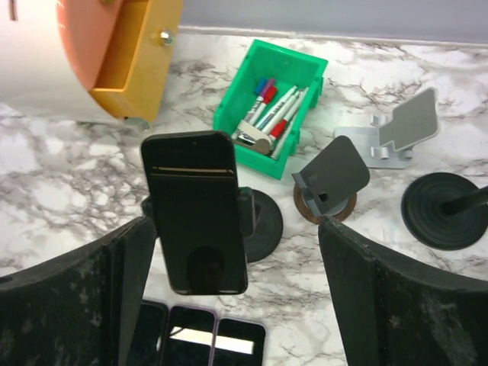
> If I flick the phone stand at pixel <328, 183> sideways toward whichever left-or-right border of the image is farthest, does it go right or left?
Left.
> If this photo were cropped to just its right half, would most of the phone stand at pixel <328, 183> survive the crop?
Yes.
